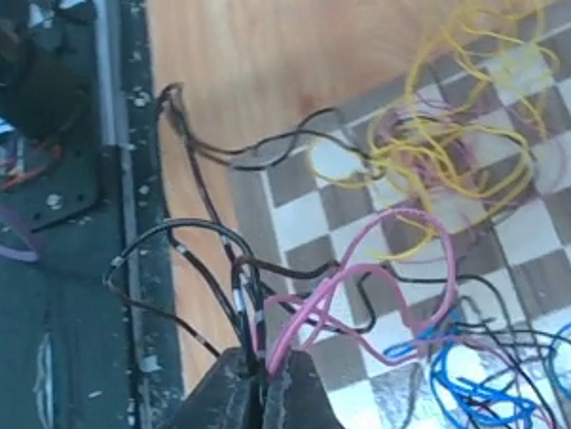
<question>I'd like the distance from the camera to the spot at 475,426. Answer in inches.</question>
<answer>Approx. 15.5 in</answer>
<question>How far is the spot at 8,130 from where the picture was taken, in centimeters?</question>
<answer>Approx. 67.9 cm</answer>
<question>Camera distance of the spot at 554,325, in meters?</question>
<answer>Approx. 0.398 m</answer>
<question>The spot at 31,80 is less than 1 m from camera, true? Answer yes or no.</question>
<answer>Yes</answer>
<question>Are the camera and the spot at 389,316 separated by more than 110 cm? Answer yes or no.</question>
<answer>No</answer>
